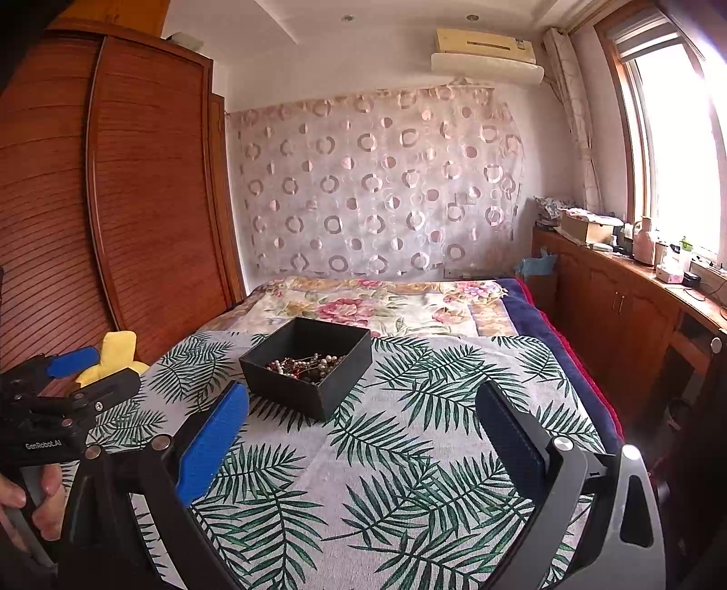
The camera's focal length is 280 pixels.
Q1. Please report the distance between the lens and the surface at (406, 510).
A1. Around 19 cm.

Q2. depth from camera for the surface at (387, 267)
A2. Maybe 220 cm.

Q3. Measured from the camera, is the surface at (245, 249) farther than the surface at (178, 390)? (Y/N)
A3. Y

